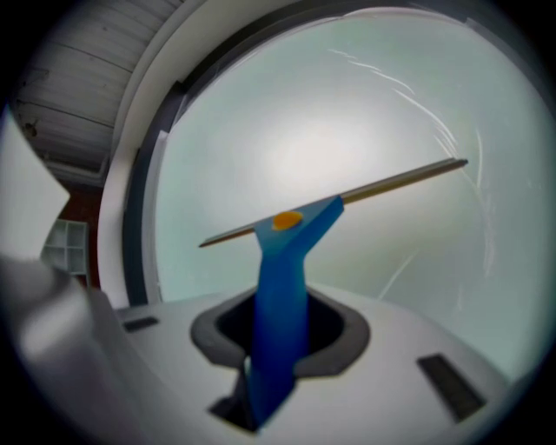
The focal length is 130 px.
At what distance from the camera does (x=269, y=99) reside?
177 millimetres

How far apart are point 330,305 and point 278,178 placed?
13.5 cm

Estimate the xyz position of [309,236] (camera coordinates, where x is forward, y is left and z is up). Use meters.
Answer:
(0.098, -0.024, -0.014)

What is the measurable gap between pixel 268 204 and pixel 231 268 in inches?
4.15

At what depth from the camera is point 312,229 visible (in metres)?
0.100

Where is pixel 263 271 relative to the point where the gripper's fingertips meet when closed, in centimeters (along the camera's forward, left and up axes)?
(-2.3, 0.3, 1.8)

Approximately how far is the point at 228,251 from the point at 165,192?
1.290 feet

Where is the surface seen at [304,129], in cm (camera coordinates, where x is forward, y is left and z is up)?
(14.2, -3.2, 11.0)

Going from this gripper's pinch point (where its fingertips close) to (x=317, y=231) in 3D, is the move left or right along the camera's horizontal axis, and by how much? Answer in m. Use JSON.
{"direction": "right", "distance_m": 0.038}

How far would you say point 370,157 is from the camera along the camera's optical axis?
0.348 feet

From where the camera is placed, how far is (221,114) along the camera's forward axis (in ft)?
0.801

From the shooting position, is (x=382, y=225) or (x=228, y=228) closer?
(x=382, y=225)

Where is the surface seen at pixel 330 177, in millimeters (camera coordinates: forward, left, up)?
(124, -52, 42)

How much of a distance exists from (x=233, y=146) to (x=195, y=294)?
0.297 metres

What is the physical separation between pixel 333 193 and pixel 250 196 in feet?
0.337

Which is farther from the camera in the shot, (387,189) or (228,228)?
(228,228)

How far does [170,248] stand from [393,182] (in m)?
0.464

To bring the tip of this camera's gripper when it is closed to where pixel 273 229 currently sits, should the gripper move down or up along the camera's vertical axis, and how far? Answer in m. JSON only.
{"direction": "up", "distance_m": 0.044}

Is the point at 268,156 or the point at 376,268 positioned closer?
the point at 376,268

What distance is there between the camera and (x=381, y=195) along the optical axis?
0.335 ft

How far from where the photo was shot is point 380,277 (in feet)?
0.306

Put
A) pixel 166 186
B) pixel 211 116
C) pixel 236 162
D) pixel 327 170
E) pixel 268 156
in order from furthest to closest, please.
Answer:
pixel 166 186
pixel 211 116
pixel 236 162
pixel 268 156
pixel 327 170

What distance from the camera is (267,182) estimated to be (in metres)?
0.160

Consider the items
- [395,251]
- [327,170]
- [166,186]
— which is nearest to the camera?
[395,251]

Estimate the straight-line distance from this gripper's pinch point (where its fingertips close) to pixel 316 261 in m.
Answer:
0.048

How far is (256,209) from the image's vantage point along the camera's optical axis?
0.163m

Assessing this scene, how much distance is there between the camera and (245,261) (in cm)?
16.4
